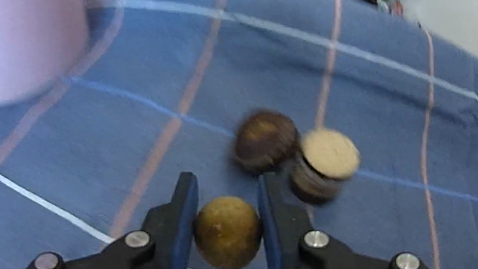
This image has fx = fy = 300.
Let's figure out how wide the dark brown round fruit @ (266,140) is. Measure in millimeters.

Close to 40 millimeters.

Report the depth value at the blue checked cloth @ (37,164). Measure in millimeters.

Somewhere near 144 millimeters.

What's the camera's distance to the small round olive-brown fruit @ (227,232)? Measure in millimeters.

Estimated at 95 millimeters.

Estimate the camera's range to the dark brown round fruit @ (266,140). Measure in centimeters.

16.0 centimeters or so.

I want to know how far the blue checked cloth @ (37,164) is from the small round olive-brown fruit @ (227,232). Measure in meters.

It's about 0.118 meters.

